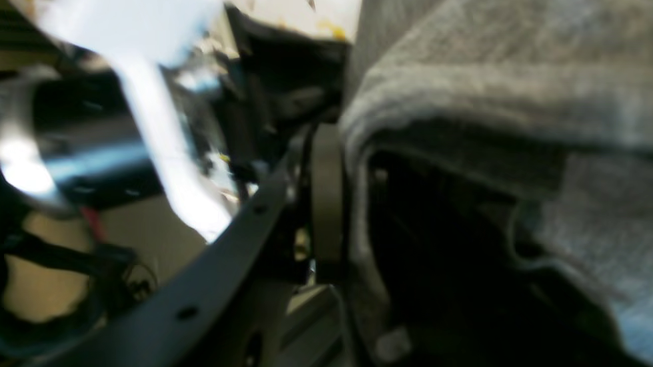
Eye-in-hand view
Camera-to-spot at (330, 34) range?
Roughly 20.7 cm.

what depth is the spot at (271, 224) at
Estimated at 8.0 cm.

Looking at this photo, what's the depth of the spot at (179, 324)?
It's 5.6 cm away.

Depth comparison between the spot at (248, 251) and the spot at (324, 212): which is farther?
The spot at (324, 212) is the farther one.

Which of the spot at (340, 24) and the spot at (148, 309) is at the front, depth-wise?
Pretty sure it's the spot at (148, 309).

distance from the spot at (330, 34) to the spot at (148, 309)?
About 18.3 cm, straight-line.

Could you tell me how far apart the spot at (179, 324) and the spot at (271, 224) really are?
approx 2.9 cm

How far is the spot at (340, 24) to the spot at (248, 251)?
~16.8 cm

